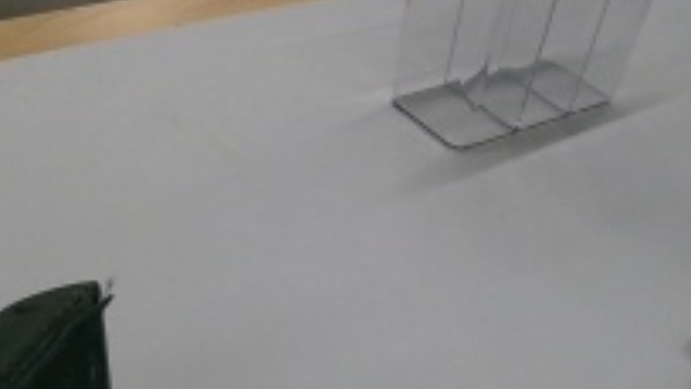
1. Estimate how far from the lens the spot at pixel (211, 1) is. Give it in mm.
551 millimetres
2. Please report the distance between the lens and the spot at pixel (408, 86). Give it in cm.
40.3 centimetres
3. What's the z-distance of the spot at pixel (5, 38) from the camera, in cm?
47.7 centimetres
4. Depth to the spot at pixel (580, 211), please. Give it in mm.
356 millimetres
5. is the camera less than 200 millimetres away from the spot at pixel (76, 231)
no
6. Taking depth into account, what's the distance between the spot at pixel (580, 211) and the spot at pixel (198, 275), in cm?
18.5 centimetres
